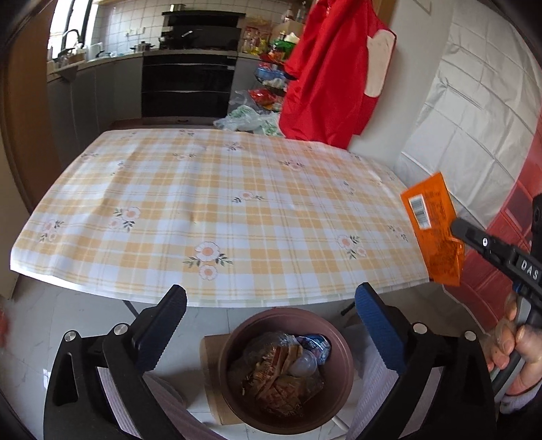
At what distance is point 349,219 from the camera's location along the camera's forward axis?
1.537 feet

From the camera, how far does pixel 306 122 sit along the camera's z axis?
28.13 inches

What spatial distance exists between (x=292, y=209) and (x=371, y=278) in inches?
8.46

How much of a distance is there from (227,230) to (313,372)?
362 mm

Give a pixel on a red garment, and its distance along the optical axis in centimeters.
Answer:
(325, 74), 56.4 centimeters

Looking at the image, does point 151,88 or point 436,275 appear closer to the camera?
point 436,275

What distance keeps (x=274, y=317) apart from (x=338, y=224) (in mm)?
241

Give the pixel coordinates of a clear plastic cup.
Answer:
(304,364)

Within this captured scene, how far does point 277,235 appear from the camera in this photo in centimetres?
37.8

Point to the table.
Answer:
(216, 210)

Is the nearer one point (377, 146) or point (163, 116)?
point (377, 146)

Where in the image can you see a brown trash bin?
[233, 353]

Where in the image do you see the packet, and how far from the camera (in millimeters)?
[431,223], 171 millimeters

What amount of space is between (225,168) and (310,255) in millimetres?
296

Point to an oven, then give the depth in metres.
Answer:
(185,87), 1.581 metres

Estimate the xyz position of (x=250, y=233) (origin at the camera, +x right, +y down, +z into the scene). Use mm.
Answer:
(-37, 24, 368)

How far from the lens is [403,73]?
55.4cm

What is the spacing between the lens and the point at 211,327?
2.182 ft

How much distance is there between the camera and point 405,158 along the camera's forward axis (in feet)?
2.733

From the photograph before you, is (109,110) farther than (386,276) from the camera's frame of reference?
Yes

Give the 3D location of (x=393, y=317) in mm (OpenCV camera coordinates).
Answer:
(54, 43, 74)

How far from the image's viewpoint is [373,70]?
1.725ft

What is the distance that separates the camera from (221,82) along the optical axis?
162.9cm
